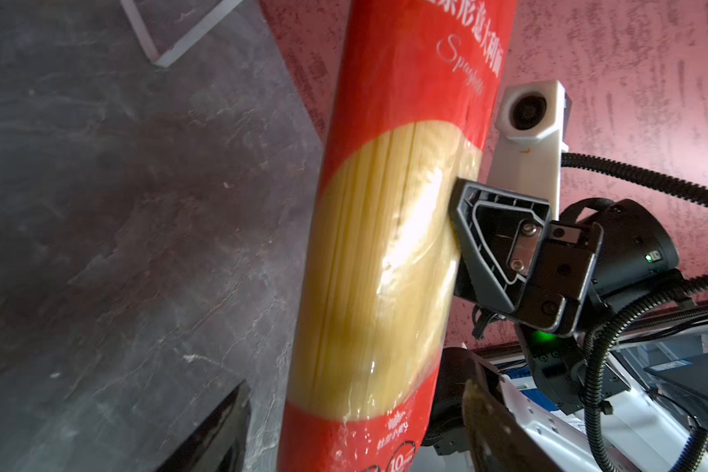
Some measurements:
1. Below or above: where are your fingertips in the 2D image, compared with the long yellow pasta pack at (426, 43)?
Below.
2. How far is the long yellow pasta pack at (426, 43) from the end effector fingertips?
About 0.115 m.
